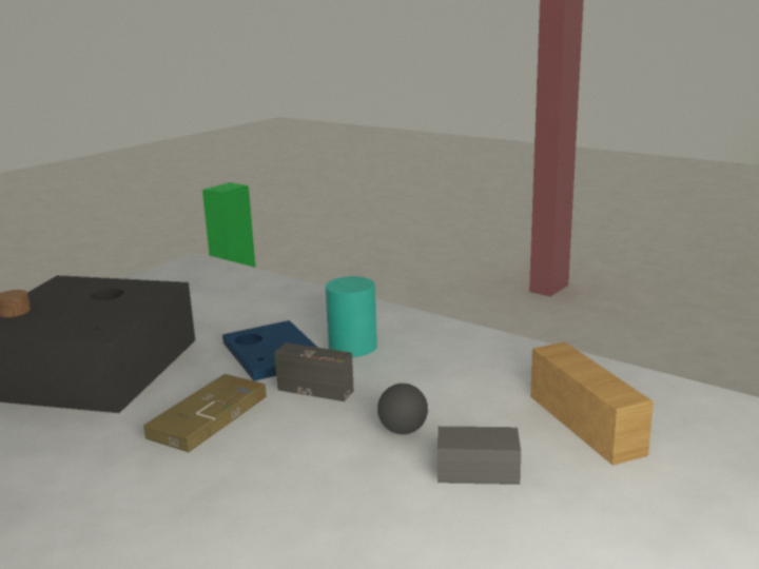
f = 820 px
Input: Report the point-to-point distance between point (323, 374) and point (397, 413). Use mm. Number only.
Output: 104
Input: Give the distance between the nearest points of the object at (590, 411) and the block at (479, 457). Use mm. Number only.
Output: 62
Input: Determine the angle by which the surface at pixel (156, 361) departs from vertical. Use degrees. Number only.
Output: 0
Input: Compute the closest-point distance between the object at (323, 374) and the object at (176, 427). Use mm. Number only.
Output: 15
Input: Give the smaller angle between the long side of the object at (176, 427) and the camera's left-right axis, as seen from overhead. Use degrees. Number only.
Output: 61
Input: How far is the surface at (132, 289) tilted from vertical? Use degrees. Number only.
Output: 90
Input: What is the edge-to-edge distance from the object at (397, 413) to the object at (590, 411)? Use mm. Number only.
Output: 106
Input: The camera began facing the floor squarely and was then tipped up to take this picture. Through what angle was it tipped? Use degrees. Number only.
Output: 70
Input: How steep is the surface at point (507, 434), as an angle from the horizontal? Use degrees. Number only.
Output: 0
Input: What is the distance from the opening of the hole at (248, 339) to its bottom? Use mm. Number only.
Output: 6
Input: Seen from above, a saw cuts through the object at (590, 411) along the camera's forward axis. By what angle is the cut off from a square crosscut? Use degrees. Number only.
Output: 69
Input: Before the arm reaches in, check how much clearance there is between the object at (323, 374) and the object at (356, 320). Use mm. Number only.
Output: 66
